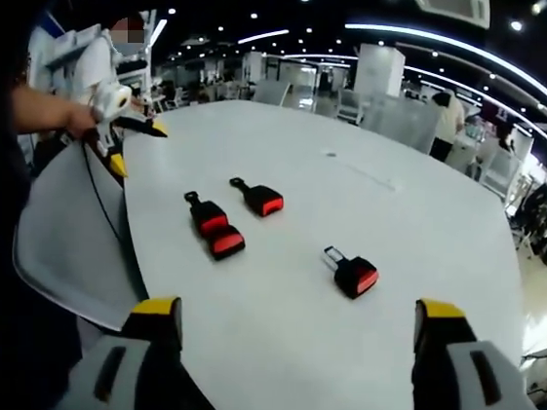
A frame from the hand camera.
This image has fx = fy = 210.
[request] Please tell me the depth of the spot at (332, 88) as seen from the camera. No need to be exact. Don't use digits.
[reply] five thousand three hundred eighty-eight millimetres
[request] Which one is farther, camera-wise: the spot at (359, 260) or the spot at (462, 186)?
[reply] the spot at (462, 186)
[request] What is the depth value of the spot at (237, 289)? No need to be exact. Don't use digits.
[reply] two hundred forty-eight millimetres
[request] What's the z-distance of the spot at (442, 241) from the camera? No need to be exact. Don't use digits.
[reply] three hundred twenty-six millimetres
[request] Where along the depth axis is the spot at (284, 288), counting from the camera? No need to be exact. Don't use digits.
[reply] two hundred fifty-two millimetres
